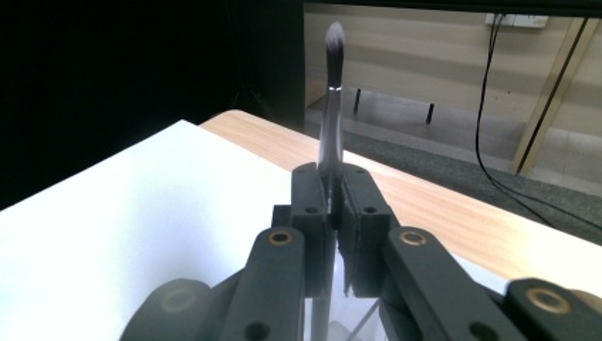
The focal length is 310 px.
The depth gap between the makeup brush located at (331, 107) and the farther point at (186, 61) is 96 centimeters.
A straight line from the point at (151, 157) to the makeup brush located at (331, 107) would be 41 centimeters long.
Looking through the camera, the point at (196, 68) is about 109 centimeters away.
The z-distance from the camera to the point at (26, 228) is 35 centimeters.
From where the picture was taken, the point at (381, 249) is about 8 centimeters away.
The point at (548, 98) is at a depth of 108 centimeters.
